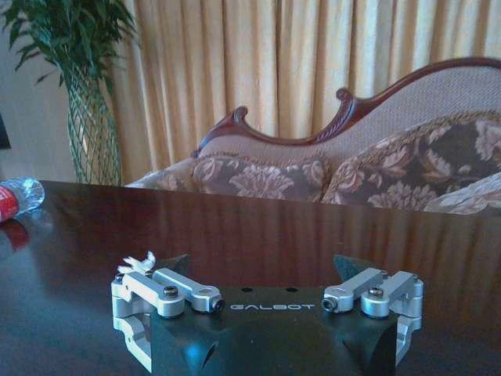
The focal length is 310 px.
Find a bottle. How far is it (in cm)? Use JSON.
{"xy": [21, 195], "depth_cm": 53.3}
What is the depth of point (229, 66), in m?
2.236
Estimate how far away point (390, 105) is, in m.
1.468
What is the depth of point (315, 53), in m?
2.001
